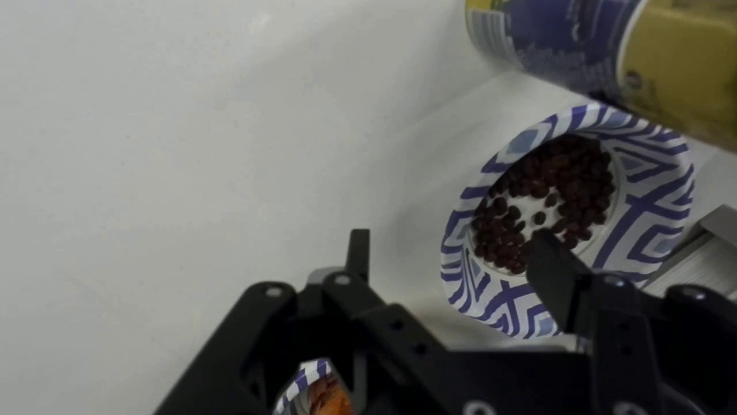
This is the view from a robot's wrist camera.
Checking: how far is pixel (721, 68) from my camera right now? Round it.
9 centimeters
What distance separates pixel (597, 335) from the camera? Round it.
9 centimeters
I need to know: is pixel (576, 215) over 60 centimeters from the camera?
No
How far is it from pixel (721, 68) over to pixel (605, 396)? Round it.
7 centimeters
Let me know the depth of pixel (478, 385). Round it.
7 centimeters
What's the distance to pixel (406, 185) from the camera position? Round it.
23 centimeters
